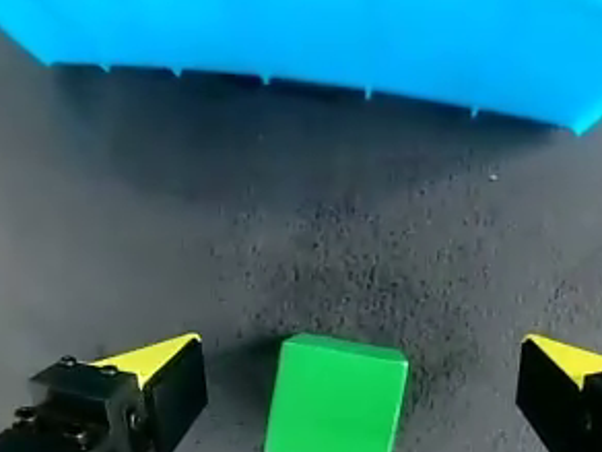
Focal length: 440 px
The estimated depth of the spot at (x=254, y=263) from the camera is one hundred thirty-four millimetres.
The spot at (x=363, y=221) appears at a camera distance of one hundred thirty millimetres.
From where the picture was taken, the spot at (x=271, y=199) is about one hundred thirty-six millimetres away.
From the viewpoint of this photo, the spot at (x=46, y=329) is one hundred forty-three millimetres away.
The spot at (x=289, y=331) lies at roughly one hundred twenty-eight millimetres from the camera.
